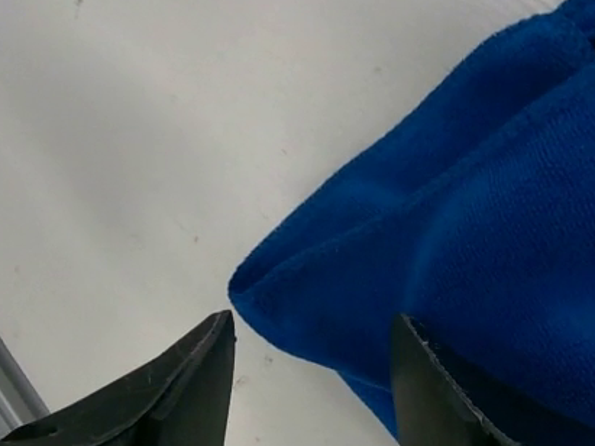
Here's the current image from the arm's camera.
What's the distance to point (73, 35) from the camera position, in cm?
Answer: That's 28.4 cm.
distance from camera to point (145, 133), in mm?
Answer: It's roughly 262 mm from the lens.
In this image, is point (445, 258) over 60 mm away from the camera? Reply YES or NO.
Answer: YES
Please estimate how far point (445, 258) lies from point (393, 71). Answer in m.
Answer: Roughly 0.073 m.
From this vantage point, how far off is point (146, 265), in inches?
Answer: It's 10.8 in away.
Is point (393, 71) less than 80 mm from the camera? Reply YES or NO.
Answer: NO
